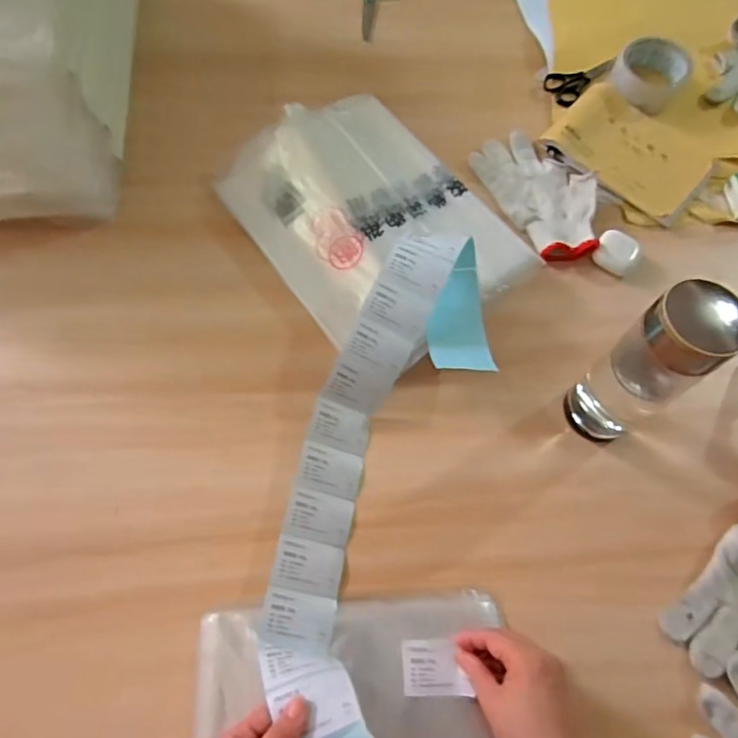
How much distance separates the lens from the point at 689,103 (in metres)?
0.722

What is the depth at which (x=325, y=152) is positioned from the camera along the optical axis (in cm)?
62.8

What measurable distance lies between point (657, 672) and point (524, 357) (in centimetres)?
29.9

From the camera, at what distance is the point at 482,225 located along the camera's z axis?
2.003 ft

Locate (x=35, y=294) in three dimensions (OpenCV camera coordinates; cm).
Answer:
(-35.1, -7.8, 59.2)

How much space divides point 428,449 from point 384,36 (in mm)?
586

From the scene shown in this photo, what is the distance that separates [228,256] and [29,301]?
210 millimetres

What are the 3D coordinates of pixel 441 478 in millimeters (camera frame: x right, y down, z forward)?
(68, 102, 526)

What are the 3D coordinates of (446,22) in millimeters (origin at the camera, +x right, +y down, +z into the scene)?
(110, -491, 798)

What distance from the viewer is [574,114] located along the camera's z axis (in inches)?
28.04

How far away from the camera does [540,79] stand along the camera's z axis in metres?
0.747

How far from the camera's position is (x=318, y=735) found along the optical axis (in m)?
0.381

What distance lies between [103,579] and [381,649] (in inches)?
10.31

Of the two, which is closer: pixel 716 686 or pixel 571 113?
pixel 716 686

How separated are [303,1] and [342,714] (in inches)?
33.23

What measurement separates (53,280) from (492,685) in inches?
22.44

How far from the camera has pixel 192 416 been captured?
559 mm

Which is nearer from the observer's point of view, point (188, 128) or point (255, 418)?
point (255, 418)

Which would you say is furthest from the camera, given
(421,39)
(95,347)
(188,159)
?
(421,39)

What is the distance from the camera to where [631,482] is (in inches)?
20.94

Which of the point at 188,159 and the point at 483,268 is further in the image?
the point at 188,159

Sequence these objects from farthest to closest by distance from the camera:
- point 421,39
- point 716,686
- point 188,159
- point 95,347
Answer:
point 421,39, point 188,159, point 95,347, point 716,686

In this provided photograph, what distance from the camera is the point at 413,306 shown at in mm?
526
